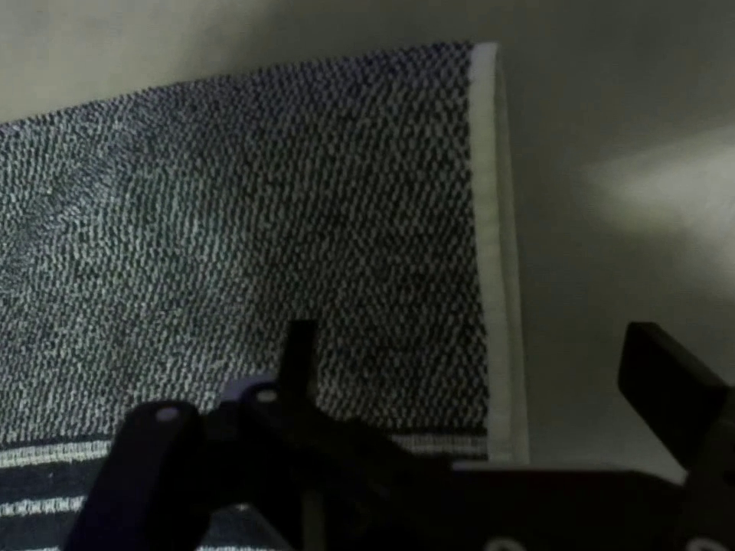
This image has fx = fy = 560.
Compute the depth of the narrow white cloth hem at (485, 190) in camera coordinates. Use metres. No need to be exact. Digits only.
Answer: 0.16
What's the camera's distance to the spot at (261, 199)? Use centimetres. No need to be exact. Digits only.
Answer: 18
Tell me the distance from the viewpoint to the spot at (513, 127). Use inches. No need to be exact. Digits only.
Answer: 7
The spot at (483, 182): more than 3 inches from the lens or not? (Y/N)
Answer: Y
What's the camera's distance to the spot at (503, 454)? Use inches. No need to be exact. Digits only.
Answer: 7
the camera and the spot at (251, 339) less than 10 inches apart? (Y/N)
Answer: Y
